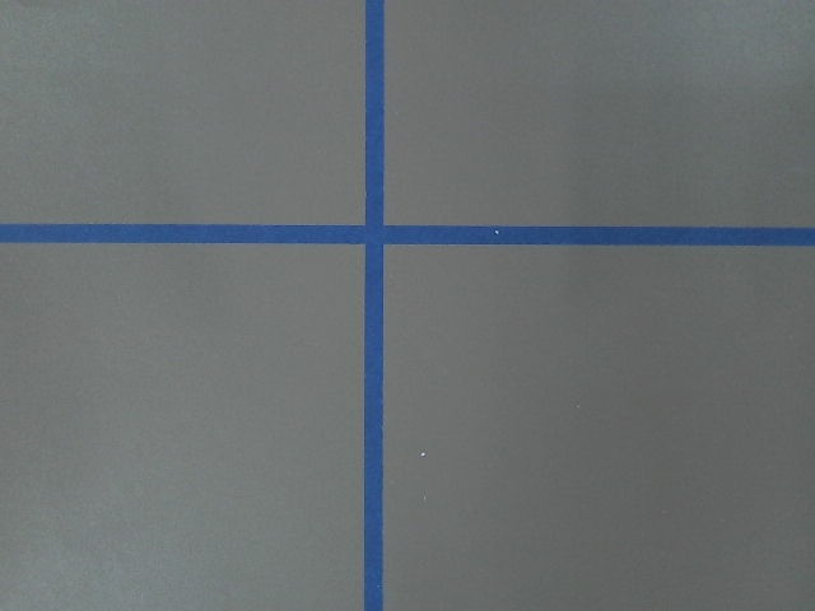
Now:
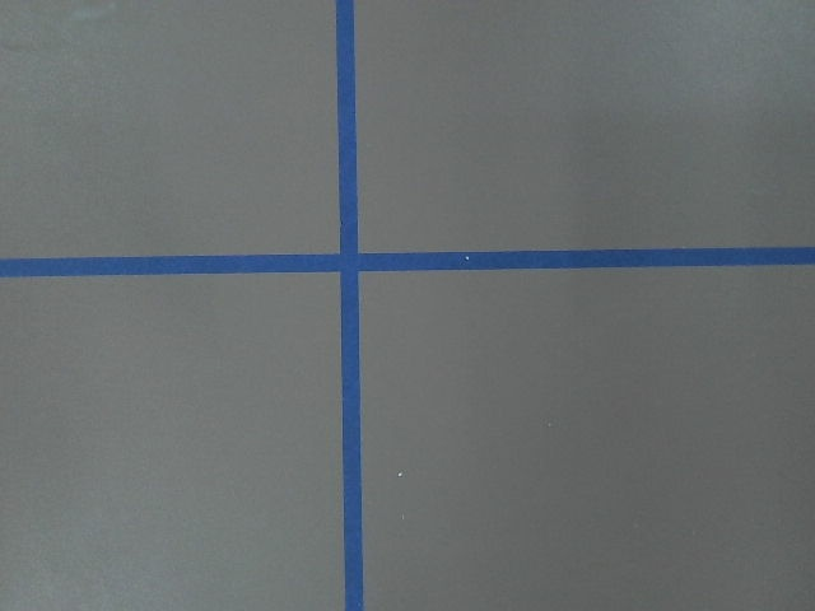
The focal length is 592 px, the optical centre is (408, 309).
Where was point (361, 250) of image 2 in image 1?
[386, 221]
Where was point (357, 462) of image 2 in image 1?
[378, 441]
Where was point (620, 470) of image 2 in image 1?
[650, 454]
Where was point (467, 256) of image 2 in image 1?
[497, 230]
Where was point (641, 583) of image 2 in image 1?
[667, 571]
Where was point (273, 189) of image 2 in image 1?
[296, 156]
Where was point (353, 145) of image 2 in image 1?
[380, 112]
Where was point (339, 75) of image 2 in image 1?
[367, 39]
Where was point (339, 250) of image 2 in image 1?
[364, 221]
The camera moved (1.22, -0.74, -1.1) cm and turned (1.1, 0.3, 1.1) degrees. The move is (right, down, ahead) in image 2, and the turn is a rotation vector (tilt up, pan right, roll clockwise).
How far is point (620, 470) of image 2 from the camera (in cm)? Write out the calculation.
In image 1: (650, 454)
Lens distortion: small
Corrected for the turn = (650, 454) rotated by (-1.1, -0.3, -1.1) degrees = (650, 461)
Disparity in x = 650 - 620 = 30 px
Pixels from centre = 650 - 408 = 242 px
Depth = (focal length * move right - pixels from centre * move ahead) / disparity = (592 * 1.22 - 242 * (-1.1)) / 30 = (722.24 - (-266.2)) / 30 = 988.44 / 30 = 32.9 cm
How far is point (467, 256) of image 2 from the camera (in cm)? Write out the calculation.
In image 1: (497, 230)
Lens distortion: small
Corrected for the turn = (497, 230) rotated by (-1.1, -0.3, -1.1) degrees = (492, 240)
Disparity in x = 492 - 467 = 25 px
Pixels from centre = 492 - 408 = 84 px
Depth = (focal length * move right - pixels from centre * move ahead) / disparity = (592 * 1.22 - 84 * (-1.1)) / 25 = (722.24 - (-92.4)) / 25 = 814.64 / 25 = 32.6 cm
